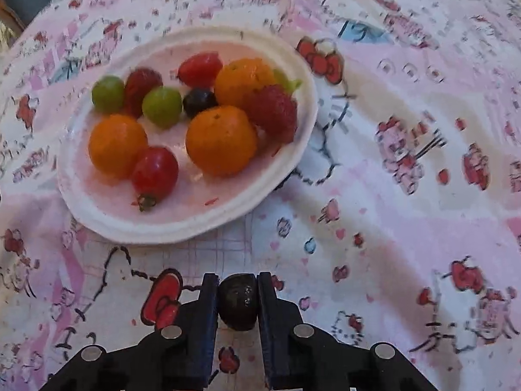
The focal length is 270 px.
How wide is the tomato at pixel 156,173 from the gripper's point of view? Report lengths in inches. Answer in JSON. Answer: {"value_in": 1.2}
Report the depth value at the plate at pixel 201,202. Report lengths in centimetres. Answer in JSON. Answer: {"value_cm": 16.0}
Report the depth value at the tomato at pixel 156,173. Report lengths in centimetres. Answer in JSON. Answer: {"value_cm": 15.5}
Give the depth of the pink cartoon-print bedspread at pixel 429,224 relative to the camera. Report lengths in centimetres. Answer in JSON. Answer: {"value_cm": 12.4}
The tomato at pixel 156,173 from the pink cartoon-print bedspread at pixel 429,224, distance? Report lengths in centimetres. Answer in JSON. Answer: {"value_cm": 16.5}
